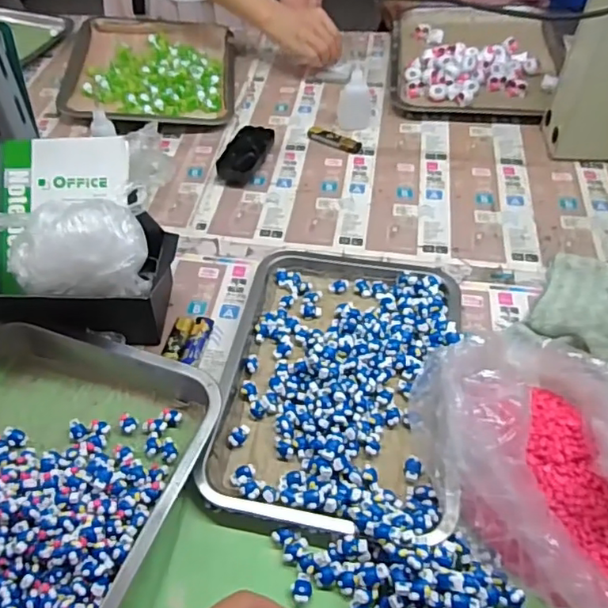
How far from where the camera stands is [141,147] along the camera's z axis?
686 mm

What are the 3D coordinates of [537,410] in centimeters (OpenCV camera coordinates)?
(19.2, 9.3, 49.3)

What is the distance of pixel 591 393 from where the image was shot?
0.49 meters

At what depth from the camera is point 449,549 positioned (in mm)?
404

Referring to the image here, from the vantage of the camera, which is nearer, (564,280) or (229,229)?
(564,280)

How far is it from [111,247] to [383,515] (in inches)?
12.43

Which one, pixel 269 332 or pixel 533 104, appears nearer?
pixel 269 332

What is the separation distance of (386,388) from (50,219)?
0.34 m

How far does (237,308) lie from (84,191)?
0.20m

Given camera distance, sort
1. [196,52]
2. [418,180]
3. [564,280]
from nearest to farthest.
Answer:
[564,280]
[418,180]
[196,52]

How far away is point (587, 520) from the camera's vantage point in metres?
0.43

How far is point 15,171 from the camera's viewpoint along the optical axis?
570mm

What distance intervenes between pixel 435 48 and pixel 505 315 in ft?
1.83

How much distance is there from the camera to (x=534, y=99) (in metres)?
0.88

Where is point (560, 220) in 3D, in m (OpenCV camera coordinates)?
(0.290, -0.091, 0.706)

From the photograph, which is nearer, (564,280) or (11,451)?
(11,451)

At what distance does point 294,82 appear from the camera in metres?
0.96

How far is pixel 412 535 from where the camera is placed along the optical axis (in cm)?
40.8

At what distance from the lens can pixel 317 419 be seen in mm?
484

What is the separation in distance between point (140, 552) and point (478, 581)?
0.24 metres

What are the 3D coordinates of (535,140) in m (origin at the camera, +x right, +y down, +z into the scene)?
(0.301, -0.212, 0.822)

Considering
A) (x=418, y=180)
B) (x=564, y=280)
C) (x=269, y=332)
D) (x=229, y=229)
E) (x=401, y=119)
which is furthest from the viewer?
(x=401, y=119)

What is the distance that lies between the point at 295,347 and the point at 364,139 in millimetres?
401
